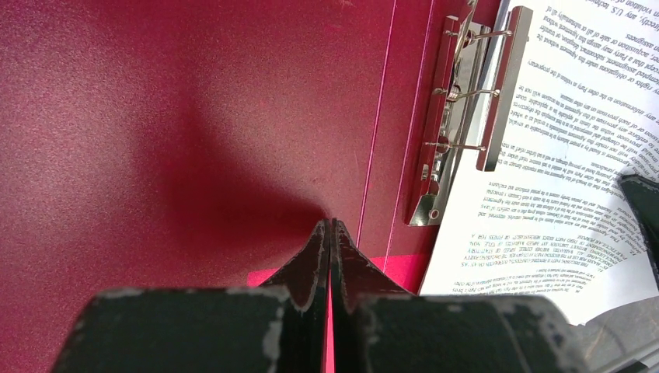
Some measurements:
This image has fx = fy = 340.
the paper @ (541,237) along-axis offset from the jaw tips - 3.2 centimeters
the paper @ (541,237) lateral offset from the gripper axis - right: 13.6 centimeters
